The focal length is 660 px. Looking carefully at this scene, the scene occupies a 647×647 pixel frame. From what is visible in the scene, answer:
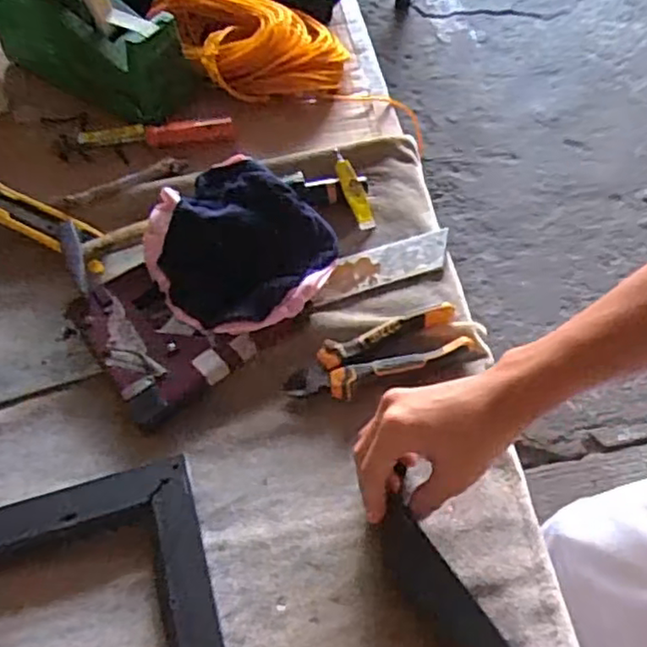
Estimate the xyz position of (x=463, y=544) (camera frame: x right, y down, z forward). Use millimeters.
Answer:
(99, 155, 468)

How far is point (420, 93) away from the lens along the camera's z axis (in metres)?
1.95

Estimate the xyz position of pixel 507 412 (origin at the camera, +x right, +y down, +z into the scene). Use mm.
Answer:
(116, 56, 416)

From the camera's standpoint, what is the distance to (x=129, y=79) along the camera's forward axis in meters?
0.65

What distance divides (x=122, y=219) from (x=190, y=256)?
0.340 feet

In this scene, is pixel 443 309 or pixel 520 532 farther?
pixel 443 309

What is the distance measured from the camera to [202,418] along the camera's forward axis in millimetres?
507

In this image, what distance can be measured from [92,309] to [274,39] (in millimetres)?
344

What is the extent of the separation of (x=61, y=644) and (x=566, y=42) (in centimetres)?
221.9

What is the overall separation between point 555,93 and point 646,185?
0.41m

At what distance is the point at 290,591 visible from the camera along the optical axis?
45.2 centimetres

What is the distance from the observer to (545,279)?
1612 millimetres

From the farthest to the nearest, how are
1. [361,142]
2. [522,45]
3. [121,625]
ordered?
1. [522,45]
2. [361,142]
3. [121,625]

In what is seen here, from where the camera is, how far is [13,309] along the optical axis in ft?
1.85

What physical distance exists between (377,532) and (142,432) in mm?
186

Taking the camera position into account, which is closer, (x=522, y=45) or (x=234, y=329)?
(x=234, y=329)

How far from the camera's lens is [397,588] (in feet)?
1.48

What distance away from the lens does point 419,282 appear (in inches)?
23.14

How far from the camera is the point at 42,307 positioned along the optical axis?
564 mm

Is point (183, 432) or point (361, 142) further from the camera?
point (361, 142)

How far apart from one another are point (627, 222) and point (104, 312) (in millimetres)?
1545

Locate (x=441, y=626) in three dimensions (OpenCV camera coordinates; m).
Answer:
(0.077, 0.198, 0.437)

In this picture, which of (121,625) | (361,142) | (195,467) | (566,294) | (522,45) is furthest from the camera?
(522,45)
